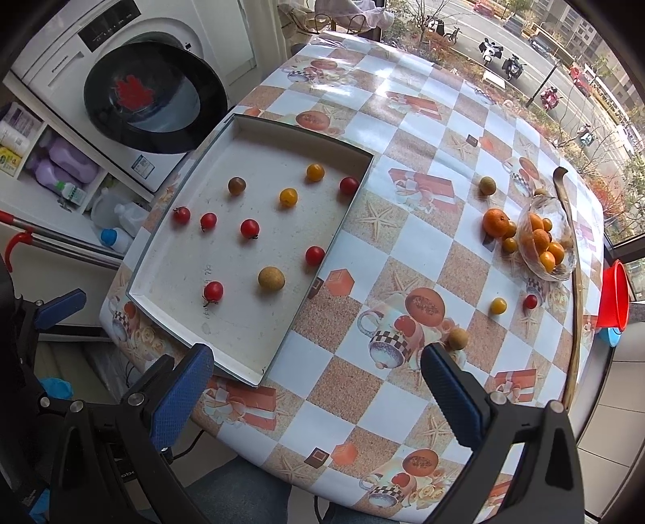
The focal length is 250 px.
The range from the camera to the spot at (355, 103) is 0.321 metres.
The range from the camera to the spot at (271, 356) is 0.261 metres.
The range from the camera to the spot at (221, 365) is 0.233 metres.
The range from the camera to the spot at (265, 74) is 0.933 metres.
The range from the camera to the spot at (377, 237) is 0.282 metres.
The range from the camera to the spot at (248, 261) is 0.278 metres.
